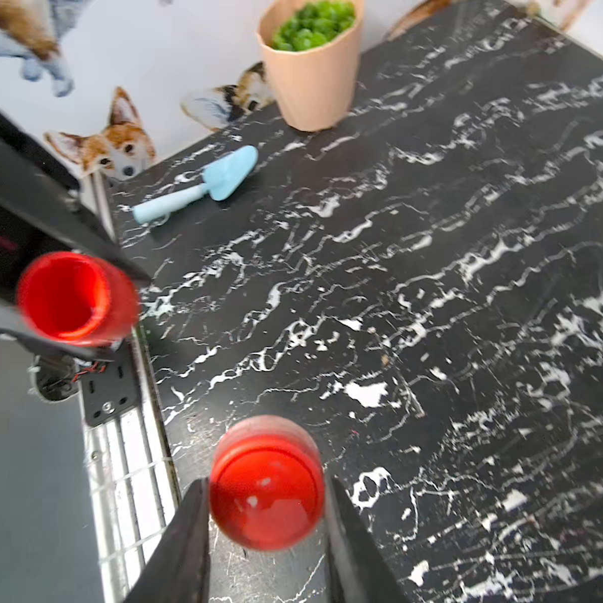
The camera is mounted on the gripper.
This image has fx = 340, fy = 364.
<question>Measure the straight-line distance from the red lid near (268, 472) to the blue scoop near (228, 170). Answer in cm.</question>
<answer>They're about 47.4 cm apart.</answer>
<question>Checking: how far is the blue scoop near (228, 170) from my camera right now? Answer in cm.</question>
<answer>The camera is 50.0 cm from the blue scoop near (228, 170).</answer>
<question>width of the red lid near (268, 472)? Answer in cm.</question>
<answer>Best guess: 3.0 cm.</answer>
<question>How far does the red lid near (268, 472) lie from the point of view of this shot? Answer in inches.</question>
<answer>That's 3.5 in.</answer>
